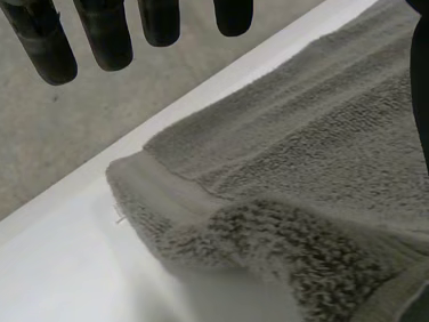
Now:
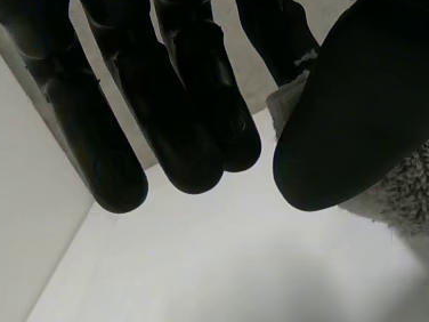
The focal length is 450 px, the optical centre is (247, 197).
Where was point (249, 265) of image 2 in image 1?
out of view
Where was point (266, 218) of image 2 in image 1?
[50, 300]
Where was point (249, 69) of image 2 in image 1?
[42, 136]
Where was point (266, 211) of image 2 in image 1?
[50, 292]
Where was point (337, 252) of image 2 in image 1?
out of view
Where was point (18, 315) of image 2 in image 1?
out of view
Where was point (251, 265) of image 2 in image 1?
out of view
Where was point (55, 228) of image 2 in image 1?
out of view
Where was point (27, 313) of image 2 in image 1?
out of view
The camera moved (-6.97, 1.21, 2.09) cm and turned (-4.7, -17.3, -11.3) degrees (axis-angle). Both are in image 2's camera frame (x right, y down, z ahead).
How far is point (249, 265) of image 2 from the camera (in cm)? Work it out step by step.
Match in image 1: out of view, so can't triangulate
Estimated depth ≈ 33.0 cm
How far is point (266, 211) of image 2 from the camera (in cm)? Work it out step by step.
Match in image 1: (50, 292)
Lens distortion: small
With the camera's turn undone = (50, 292) rotated by (4.7, 17.3, 11.3) degrees = (188, 224)
Shift in x = 188 - 266 = -78 px
Pixels from centre = 188 - 247 = -59 px
Depth = (focal length × move right - pixels from centre × move ahead) / shift = (450 × (-6.97) - (-59) × 2.09) / (-78) = (-3136.5 - (-123.31)) / (-78) = -3013.19 / (-78) = 38.6 cm
